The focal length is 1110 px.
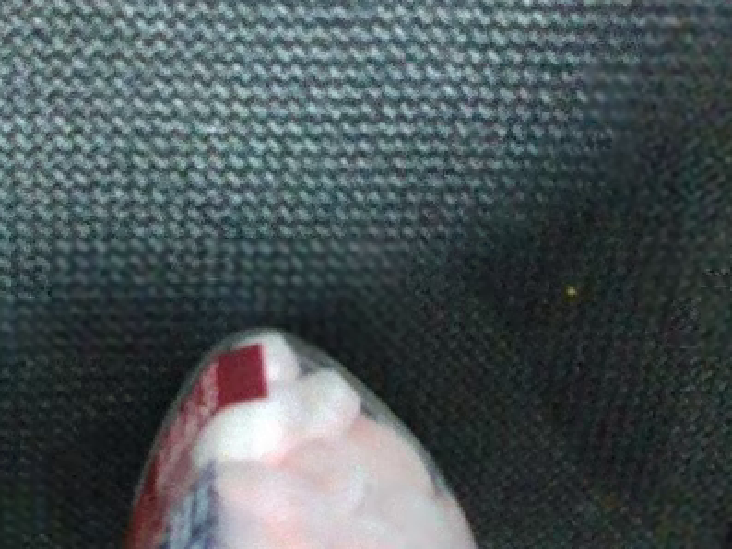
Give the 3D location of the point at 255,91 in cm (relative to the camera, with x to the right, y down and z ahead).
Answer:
(-1.1, -1.8, 11.2)

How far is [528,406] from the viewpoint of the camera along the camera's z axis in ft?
0.430

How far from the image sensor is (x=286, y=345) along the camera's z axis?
0.117m

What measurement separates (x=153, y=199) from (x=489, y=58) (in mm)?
37

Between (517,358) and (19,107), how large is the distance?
0.060m

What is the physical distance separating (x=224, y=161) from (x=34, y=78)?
0.79 inches

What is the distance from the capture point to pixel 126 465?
0.129m

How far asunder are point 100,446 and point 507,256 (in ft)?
0.167

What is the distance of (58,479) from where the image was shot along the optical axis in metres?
0.128

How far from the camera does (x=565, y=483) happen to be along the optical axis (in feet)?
0.446

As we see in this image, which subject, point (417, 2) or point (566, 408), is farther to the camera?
point (566, 408)

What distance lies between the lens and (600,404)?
13.2cm

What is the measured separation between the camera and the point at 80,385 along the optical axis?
0.123 m

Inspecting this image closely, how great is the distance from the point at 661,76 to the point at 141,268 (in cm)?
5.7

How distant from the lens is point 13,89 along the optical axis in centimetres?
10.9

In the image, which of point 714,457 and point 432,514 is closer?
point 432,514

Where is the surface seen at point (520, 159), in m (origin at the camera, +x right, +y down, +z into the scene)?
(0.016, -0.012, 0.119)

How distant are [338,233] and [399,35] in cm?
2.1

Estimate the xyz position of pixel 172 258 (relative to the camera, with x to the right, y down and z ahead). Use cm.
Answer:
(-2.1, -0.2, 11.9)

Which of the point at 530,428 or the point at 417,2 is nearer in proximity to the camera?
the point at 417,2

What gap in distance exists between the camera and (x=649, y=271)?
12.6cm
